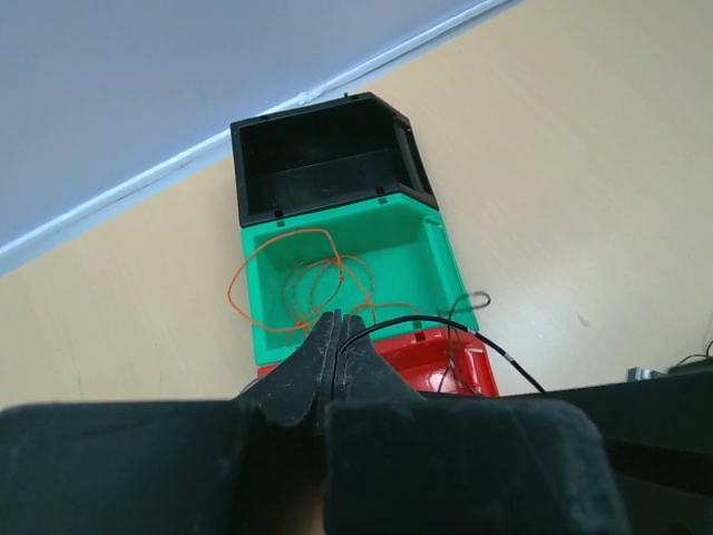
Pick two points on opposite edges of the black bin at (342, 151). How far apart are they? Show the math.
True span ≈ 17.9 cm
Edges: (235, 166), (417, 148)
Span in pixels = √((417 − 235)² + (166 − 148)²) = 183 px
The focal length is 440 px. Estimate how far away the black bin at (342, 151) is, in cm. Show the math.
Depth = focal length × true span ÷ span in pixels = 440 × 17.9 ÷ 183 = 43.0 cm
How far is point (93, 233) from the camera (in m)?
0.47
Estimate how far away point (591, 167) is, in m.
0.46
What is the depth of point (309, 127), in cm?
43.0
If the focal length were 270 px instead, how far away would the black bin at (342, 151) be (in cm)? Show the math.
Depth = focal length × true span ÷ span in pixels = 270 × 17.9 ÷ 183 = 26.4 cm
